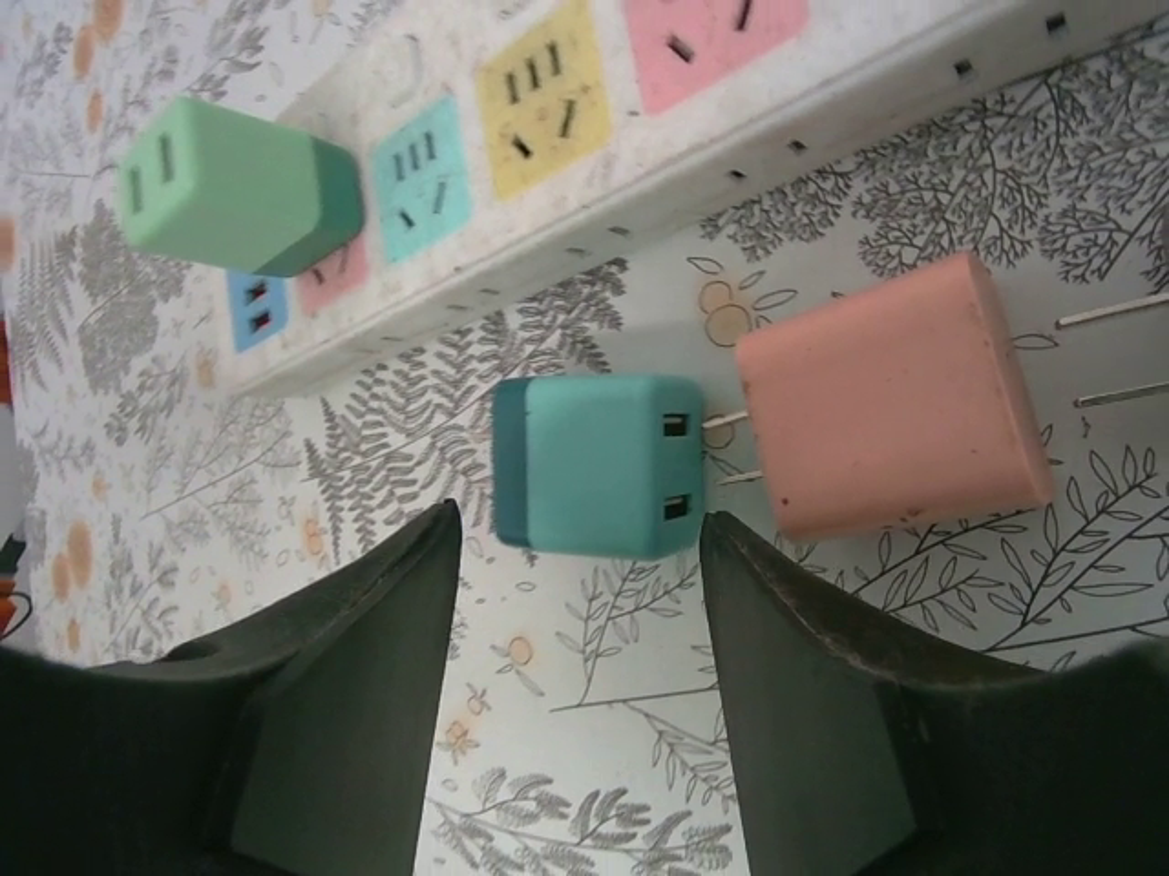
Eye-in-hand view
Prompt: How far does the loose pink plug at (892, 395) lie from the point of view of this shot? Give it in mm.
Response: 116 mm

Prompt: How wide is the loose teal plug at (600, 464) where the fingers would close on it? Give it in mm.
Response: 49 mm

Prompt: Can you tell me which is farther away, the green plug at (238, 187) or the white power strip at (768, 156)?
Response: The green plug

